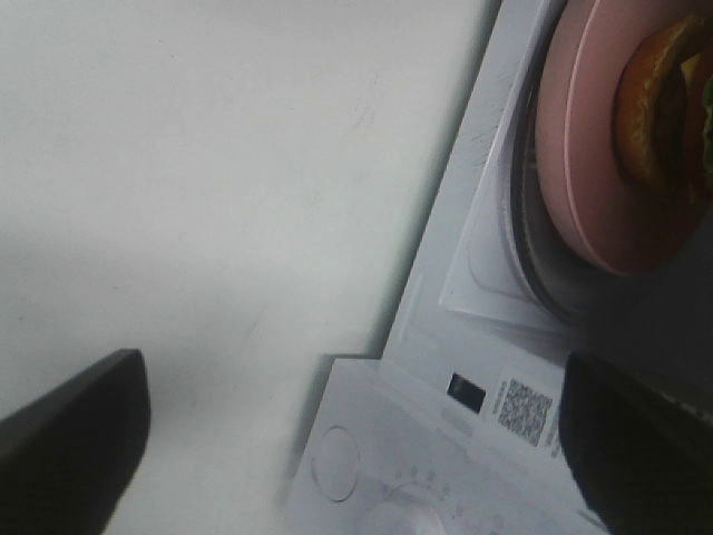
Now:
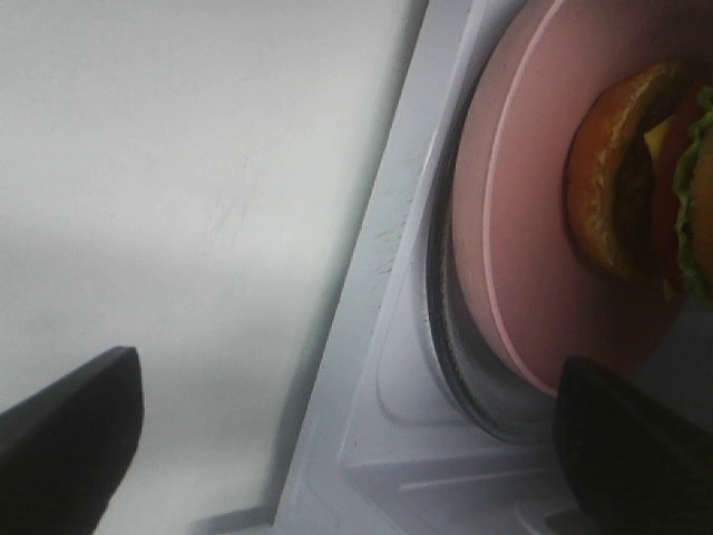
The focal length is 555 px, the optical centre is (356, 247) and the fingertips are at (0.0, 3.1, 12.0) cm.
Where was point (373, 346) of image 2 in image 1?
[467, 223]
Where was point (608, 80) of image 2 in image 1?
[650, 28]
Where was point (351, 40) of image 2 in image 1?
out of view
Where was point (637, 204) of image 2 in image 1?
[672, 121]
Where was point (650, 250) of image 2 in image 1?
[679, 161]
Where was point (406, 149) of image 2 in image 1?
[497, 72]
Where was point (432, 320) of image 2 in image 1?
[513, 211]
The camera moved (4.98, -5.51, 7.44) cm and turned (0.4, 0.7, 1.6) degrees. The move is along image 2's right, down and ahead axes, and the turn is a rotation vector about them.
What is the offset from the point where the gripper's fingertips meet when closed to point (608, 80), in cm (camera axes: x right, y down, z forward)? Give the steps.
Same point in image 1: (650, 28)
Lens distortion: small
Corrected for the turn = (650, 28) rotated by (-0.4, -0.7, -1.6) degrees = (634, 26)
Shift in y = 26 − 80 = -54 px
Pixels from centre = 26 − 247 = -221 px
Depth = (focal length × move down − pixels from centre × move ahead) / shift = (555 × (-5.51) − (-221) × 7.44) / (-54) = (-3058.05 − (-1644.24)) / (-54) = -1413.81 / (-54) = 26.2 cm
Right of the camera ≈ 11.8 cm
Down from the camera ≈ -7.8 cm
From the fingertips = (right, down, depth) − fingertips = (11.8, -7.8, 26.2) − (0.0, 3.1, 12.0) = (11.8, -10.9, 14.2) cm
If I closed now, would that point be between the fingertips? no
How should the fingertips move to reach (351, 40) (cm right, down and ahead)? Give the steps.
Same point in image 1: out of view, so can't triangulate
Estimated depth ≈ 24.6 cm
Right of the camera = (x − centre x) × depth / focal length = (351 − 356) × 24.6 / 555 = -0.2 cm
Down from the camera = (y − centre y) × depth / focal length = (40 − 247) × 24.6 / 555 = -9.2 cm
From the fingertips = (right, down, depth) − fingertips = (-0.2, -9.2, 24.6) − (0.0, 3.1, 12.0) = (-0.2, -12.3, 12.6) cm
If I closed now, would that point be between the fingertips? no
